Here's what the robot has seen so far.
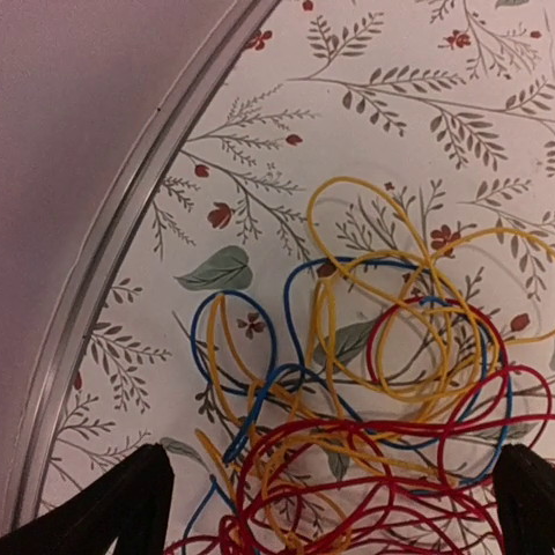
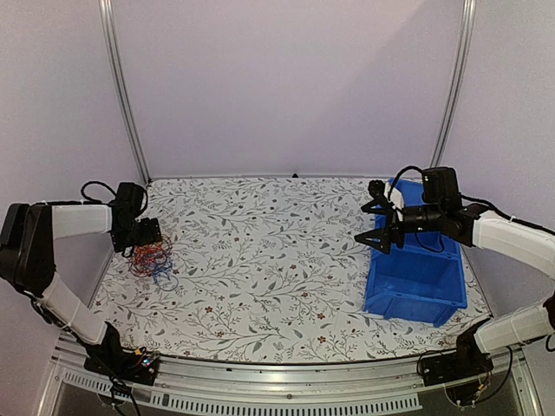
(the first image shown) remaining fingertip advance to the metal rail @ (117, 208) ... 0.117 m
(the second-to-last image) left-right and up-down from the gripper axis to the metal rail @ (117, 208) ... 0.112 m left, 0.038 m up
